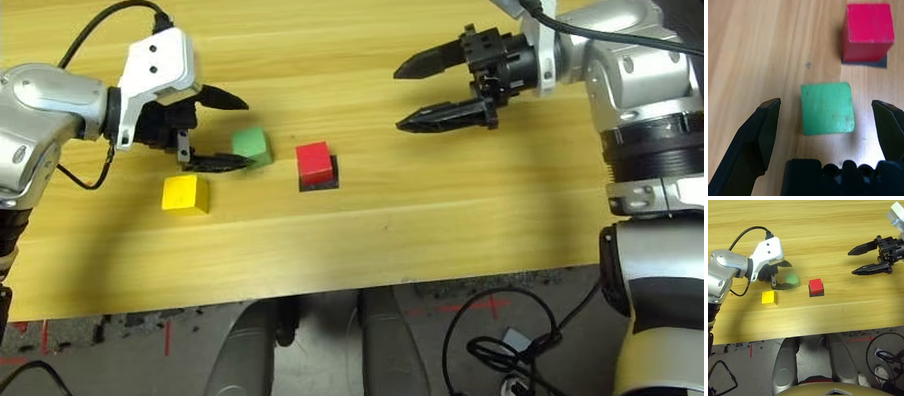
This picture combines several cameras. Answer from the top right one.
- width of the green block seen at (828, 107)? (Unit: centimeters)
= 3.7
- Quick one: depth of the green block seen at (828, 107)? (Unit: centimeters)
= 11.9
